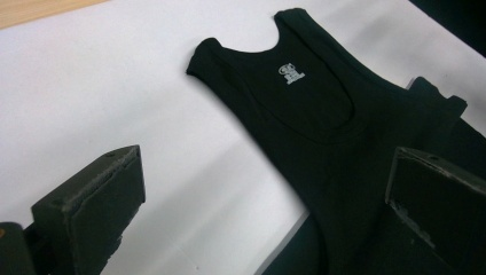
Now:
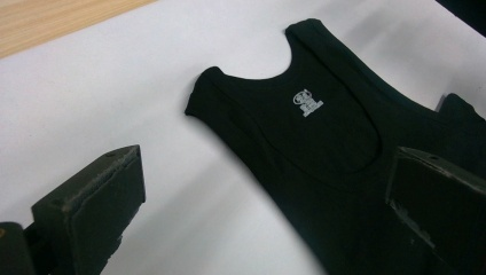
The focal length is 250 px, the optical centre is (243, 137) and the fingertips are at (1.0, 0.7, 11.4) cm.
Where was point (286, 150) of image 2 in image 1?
[271, 107]
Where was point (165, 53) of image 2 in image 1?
[171, 25]
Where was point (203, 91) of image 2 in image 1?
[202, 55]
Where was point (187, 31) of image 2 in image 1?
[190, 10]
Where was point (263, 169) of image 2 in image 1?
[251, 119]
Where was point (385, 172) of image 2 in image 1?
[356, 132]
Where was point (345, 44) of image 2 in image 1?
[326, 29]
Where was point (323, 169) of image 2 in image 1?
[303, 125]
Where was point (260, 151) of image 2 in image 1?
[249, 106]
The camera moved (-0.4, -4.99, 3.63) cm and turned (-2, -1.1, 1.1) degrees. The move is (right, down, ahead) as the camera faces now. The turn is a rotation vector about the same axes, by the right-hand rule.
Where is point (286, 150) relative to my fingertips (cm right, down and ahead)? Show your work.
Match in image 1: (271, 107)
Lens distortion: small
With the camera's turn undone = (271, 107) rotated by (2, 1.1, -1.1) degrees = (275, 97)
Disparity in y = 97 - 150 = -53 px
Pixels from centre = 97 - 137 = -40 px
Depth = (focal length * move down - pixels from centre * move ahead) / disparity = (250 * (-4.99) - (-40) * 3.63) / (-53) = (-1247.5 - (-145.2)) / (-53) = -1102.3 / (-53) = 20.8 cm
Right of the camera = (x - centre x) * depth / focal length = (286 - 243) * 20.8 / 250 = 3.6 cm
Down from the camera = (y - centre y) * depth / focal length = (150 - 137) * 20.8 / 250 = 1.1 cm
Offset = (right, down, depth) - fingertips = (3.6, 1.1, 20.8) - (1.0, 0.7, 11.4) = (2.6, 0.4, 9.4) cm
Between the fingers? no
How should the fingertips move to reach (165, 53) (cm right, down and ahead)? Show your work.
Match in image 1: (171, 25)
Lens distortion: small
With the camera's turn undone = (171, 25) rotated by (2, 1.1, -1.1) degrees = (173, 16)
Disparity in y = 16 - 53 = -37 px
Pixels from centre = 16 - 137 = -121 px
Depth = (focal length * move down - pixels from centre * move ahead) / disparity = (250 * (-4.99) - (-121) * 3.63) / (-37) = (-1247.5 - (-439.23)) / (-37) = -808.27 / (-37) = 21.8 cm
Right of the camera = (x - centre x) * depth / focal length = (165 - 243) * 21.8 / 250 = -6.8 cm
Down from the camera = (y - centre y) * depth / focal length = (53 - 137) * 21.8 / 250 = -7.3 cm
Offset = (right, down, depth) - fingertips = (-6.8, -7.3, 21.8) - (1.0, 0.7, 11.4) = (-7.8, -8.0, 10.4) cm
Between the fingers? no
